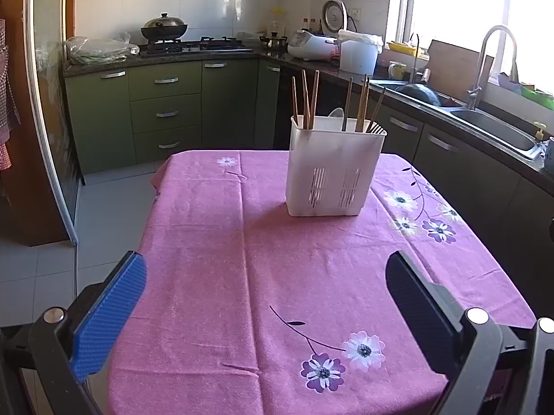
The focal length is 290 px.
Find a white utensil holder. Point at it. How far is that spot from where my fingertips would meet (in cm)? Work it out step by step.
Where the fingertips would meet: pixel (264, 250), depth ~ 13.1 cm
White utensil holder: pixel (329, 174), depth ~ 44.3 cm
Ahead = object depth - fingertip depth = 44.3 - 13.1 = 31.2 cm
Right of the fingertips ~ 10.0 cm
Down from the fingertips ~ -3.4 cm
Straight-line distance = sqrt(ahead**2 + right**2 + down**2) = sqrt(31.2**2 + 10.0**2 + (-3.4)**2) = 32.9 cm
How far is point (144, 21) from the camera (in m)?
1.851
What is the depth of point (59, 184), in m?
1.119
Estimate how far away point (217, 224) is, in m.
0.455
